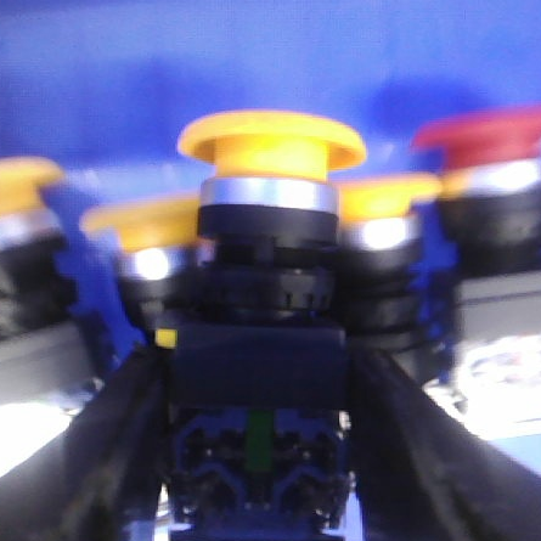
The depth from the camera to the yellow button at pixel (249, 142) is 11 centimetres.
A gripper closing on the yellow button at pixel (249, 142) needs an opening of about 1 centimetre.
